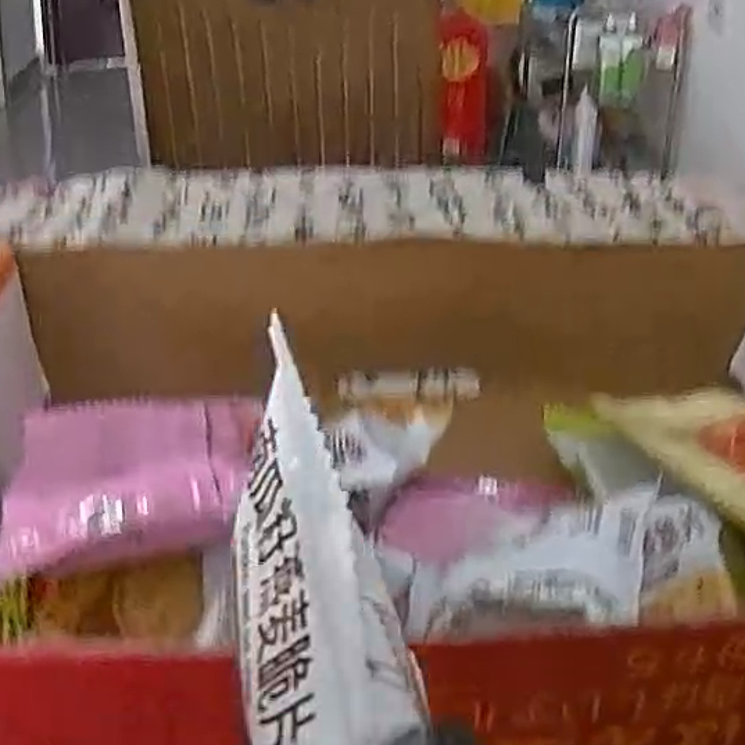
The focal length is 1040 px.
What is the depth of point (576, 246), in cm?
40.5
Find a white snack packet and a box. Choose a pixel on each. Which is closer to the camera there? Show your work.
White snack packet: pixel (575, 569), depth ≈ 24.5 cm
Box: pixel (20, 733), depth ≈ 22.0 cm
Depths: 22.0 < 24.5
Closer to the camera: box
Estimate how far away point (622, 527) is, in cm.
25.6
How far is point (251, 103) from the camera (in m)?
1.143
